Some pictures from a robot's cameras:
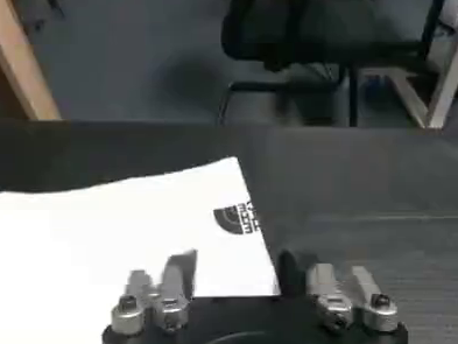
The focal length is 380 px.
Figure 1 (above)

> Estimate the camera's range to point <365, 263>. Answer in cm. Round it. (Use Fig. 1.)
21 centimetres
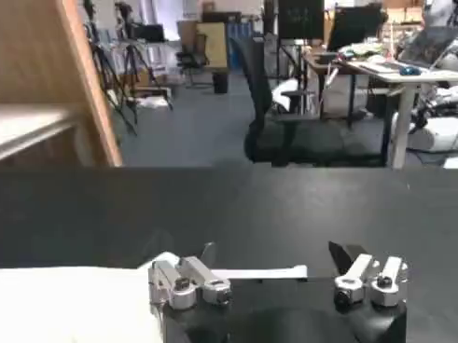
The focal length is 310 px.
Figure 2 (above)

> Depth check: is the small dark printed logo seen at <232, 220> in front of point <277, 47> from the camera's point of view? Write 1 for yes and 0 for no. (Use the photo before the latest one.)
1
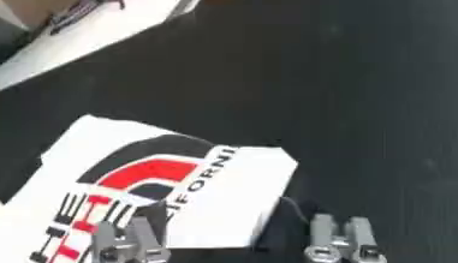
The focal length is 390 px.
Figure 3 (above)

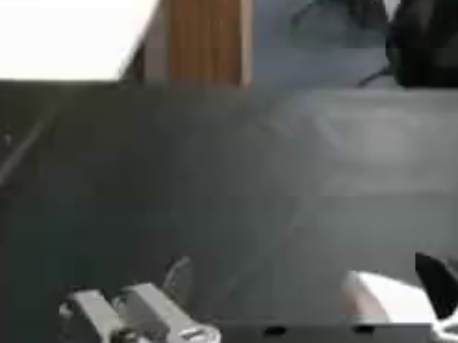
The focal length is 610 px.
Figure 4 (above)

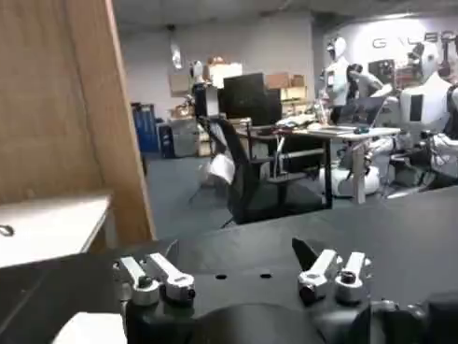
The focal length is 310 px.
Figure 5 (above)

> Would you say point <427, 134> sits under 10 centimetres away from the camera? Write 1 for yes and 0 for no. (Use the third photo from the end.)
0
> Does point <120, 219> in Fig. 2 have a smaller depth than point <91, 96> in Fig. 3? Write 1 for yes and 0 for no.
1
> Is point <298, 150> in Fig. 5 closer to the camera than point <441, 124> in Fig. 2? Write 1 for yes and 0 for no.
0
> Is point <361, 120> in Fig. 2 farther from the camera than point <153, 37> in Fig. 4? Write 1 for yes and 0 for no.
1
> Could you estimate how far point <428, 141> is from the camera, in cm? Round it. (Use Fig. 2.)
234 centimetres
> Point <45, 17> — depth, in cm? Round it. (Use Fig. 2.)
128 centimetres
